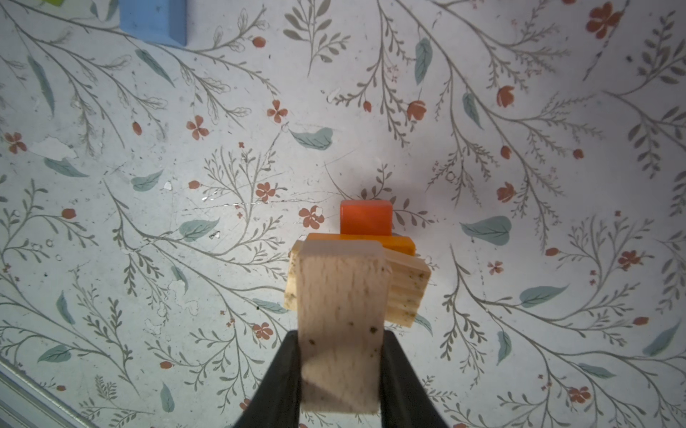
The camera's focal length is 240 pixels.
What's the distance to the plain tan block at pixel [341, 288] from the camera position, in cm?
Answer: 7.7 cm
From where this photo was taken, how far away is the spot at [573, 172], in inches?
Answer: 6.0 in
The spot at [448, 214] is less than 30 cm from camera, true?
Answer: yep
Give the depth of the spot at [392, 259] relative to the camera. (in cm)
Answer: 11.0 cm
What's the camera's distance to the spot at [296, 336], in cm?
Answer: 8.6 cm
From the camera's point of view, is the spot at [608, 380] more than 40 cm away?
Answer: nope
